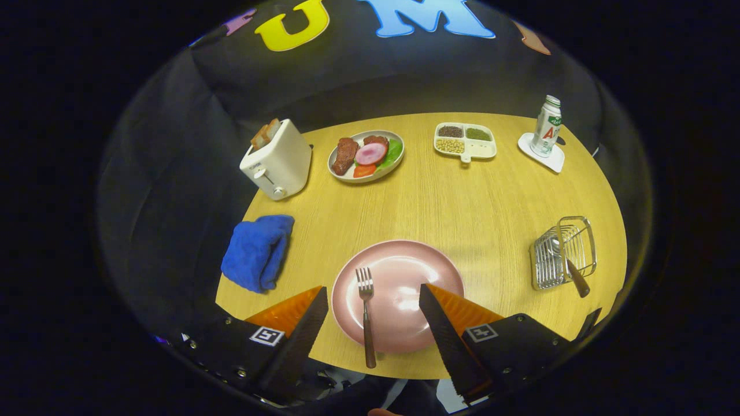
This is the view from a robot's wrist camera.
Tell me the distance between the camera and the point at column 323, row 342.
22.4 cm

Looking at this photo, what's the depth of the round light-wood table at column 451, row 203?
31.3 cm

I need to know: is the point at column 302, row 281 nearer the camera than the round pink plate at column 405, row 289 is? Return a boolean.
false

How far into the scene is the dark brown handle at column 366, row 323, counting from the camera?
22.0 cm

